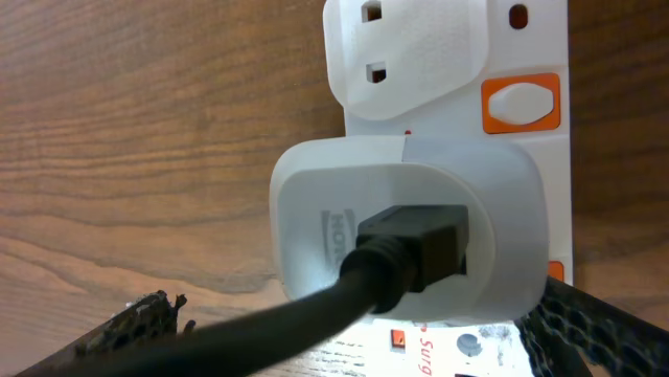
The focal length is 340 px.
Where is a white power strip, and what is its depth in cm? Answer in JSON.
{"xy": [450, 68], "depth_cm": 9.4}
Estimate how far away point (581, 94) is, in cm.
10.8
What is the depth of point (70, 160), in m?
0.211
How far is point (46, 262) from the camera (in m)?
0.235
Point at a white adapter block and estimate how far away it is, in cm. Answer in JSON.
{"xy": [345, 177], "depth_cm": 8.0}
